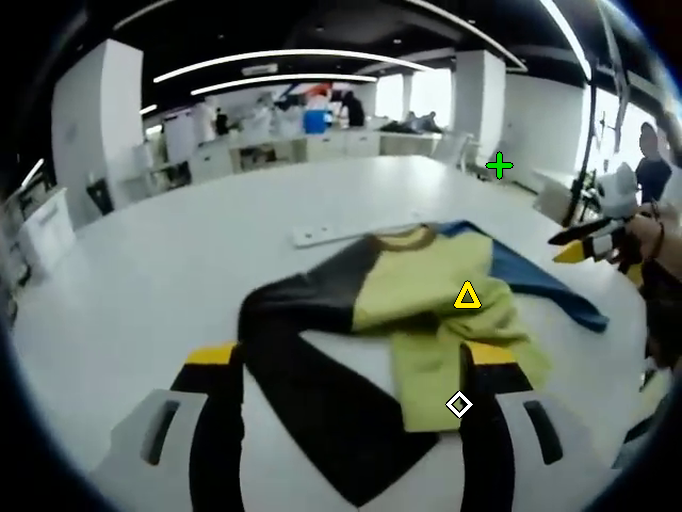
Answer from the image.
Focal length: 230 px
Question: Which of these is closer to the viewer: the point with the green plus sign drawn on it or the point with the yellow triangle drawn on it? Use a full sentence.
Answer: For the point with the green plus sign drawn on it versus the point with the yellow triangle drawn on it, closer to the camera is the point with the yellow triangle drawn on it.

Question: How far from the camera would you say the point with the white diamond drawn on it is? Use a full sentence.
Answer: The point with the white diamond drawn on it is at a depth of 5.9 in.

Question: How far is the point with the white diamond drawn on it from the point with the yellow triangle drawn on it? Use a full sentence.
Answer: Between the point with the white diamond drawn on it and the point with the yellow triangle drawn on it, the distance is 4.2 in.

